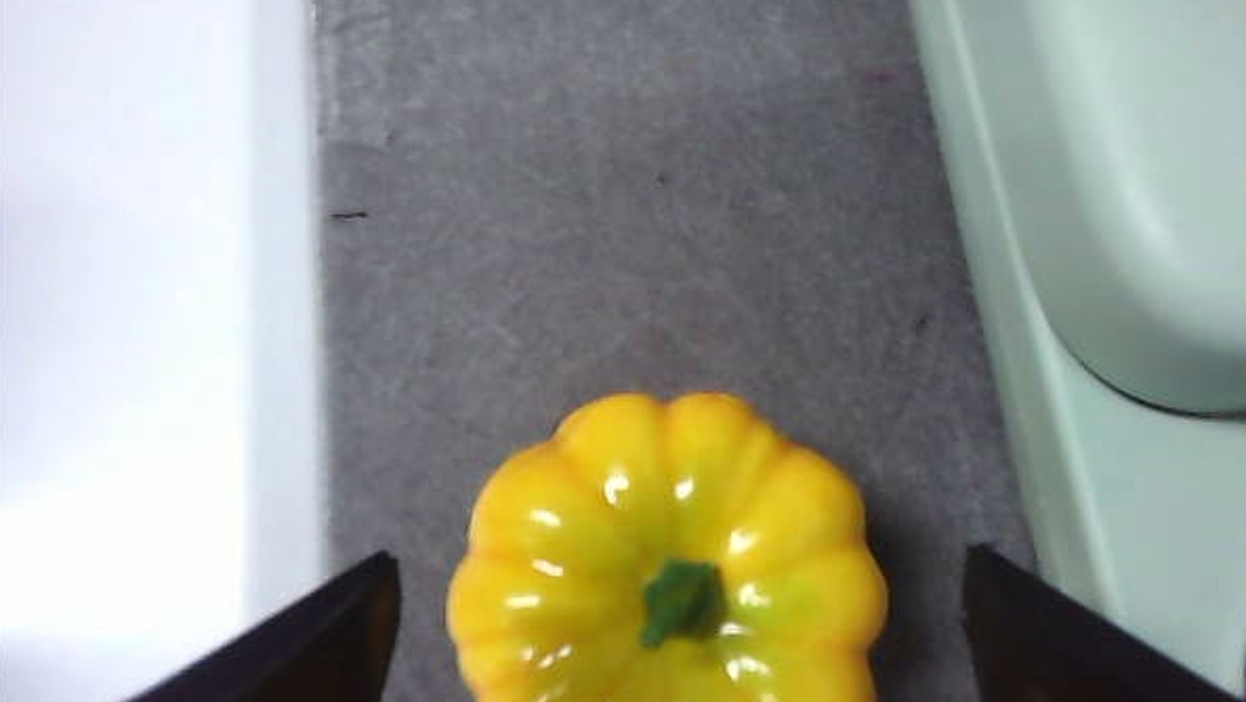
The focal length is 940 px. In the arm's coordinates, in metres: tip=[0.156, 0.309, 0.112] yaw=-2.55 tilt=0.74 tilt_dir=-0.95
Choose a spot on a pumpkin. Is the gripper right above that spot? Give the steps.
Pumpkin: at (669, 616)
Where the gripper would land: (689, 608)
Error right in the image ≈ -0.003 m
Error up in the image ≈ -0.001 m
Image right, in the arm's axes = (cos(yaw), sin(yaw)) = (cos(-2.55), sin(-2.55)) = (-0.830, -0.558)
Image up, in the arm's axes = (-sin(yaw), cos(yaw)) = (0.558, -0.830)
Move = error right · image right + error up · image up = -0.003 · (-0.830, -0.558) + (-0.001) · (0.558, -0.830) = (0.002, 0.003) m
New position = tip + move = (0.156, 0.309) + (0.002, 0.003) = (0.158, 0.312) m
Length of the move = √(0.002² + 0.003²) = 0.004 m
Lined up (within 0.02 m)? 0.004 < 0.02, so yes
